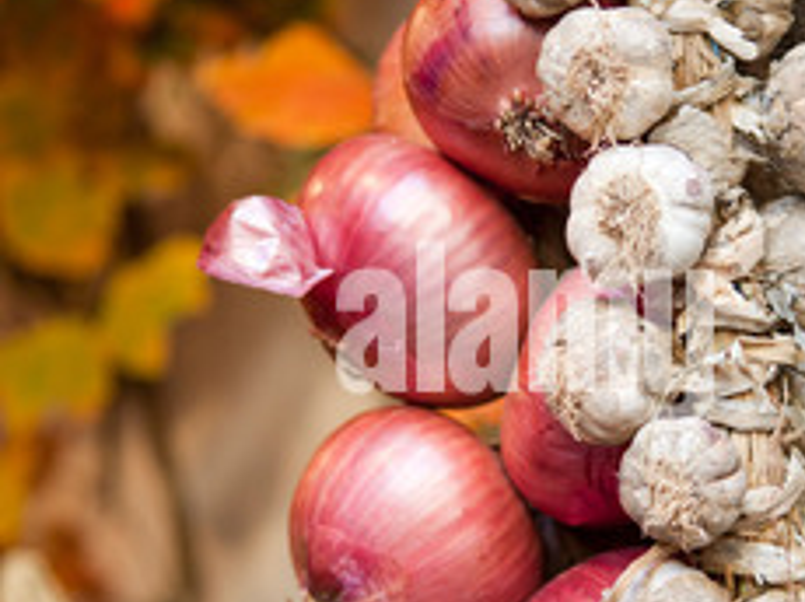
(1) Find the depth of the red onion seen at (390,267). (Unit: millimetres) Leave out the unit.
Solution: 733
(2) i need the depth for the surface at (663,141)
(Unit: millimetres) Leave out the unit.
Solution: 688
(3) How far away does the surface at (663,446) sit from the point where this was shot in millimetres? Leave out the unit.
Solution: 661
(4) please estimate depth for the surface at (442,516)
(Unit: millimetres) Leave out the unit.
Solution: 733
(5) Depth to the surface at (299,89), please. (Unit: millimetres) Leave out the unit.
Solution: 1099
